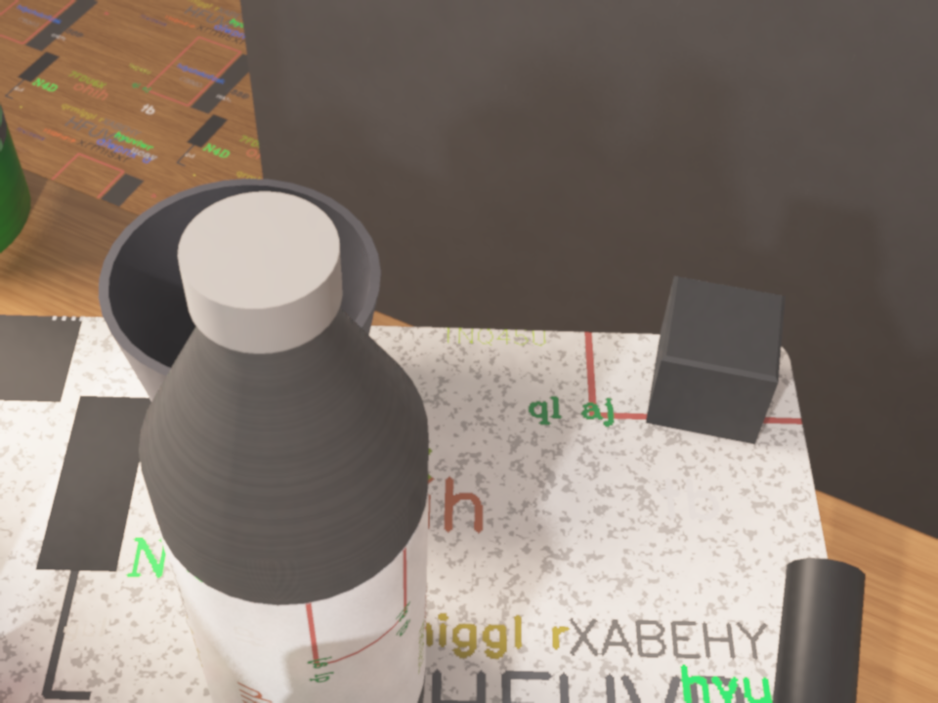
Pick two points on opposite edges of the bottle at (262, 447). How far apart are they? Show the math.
Physical span ≈ 6.3 cm
Opposite edges: (139, 447), (428, 447)
Span in pixels = 428 - 139 = 289 px
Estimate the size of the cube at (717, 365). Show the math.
Physical span ≈ 5.4 cm
Opposite edges: (705, 434), (732, 286)
Span in pixels = √((732 - 705)² + (434 - 286)²) = 150 px
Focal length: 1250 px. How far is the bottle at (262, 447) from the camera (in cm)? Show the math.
Distance = focal length × physical span / span in pixels = 1250 × 6.3 / 289 = 27.2 cm
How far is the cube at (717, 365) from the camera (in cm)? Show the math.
Distance = focal length × physical span / span in pixels = 1250 × 5.4 / 150 = 45.0 cm
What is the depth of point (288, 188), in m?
0.41
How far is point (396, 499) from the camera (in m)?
0.27
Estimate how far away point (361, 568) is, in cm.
27.6
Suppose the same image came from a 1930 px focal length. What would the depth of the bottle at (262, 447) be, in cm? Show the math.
Distance = focal length × physical span / span in pixels = 1930 × 6.3 / 289 = 42.1 cm
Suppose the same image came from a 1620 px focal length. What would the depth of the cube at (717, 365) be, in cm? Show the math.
Distance = focal length × physical span / span in pixels = 1620 × 5.4 / 150 = 58.3 cm
